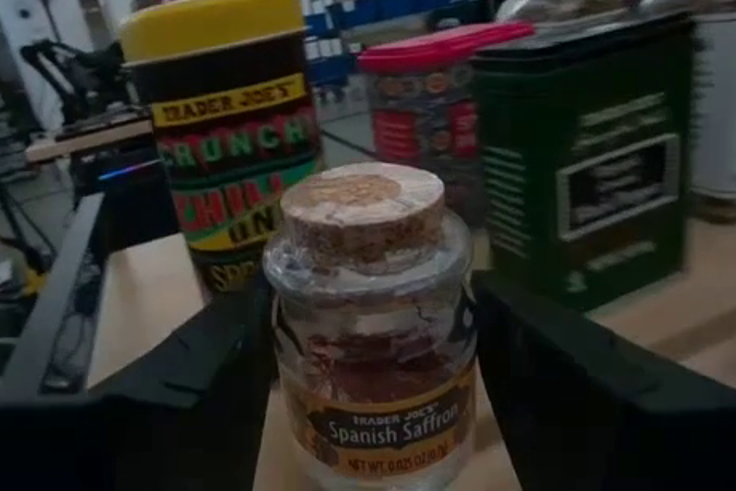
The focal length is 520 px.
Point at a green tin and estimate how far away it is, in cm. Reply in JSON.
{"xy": [581, 93], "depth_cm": 13.7}
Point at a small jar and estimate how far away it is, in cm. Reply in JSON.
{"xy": [567, 0], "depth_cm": 24.5}
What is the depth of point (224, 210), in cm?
16.8
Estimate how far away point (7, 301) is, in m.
1.821
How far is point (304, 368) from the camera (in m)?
0.090
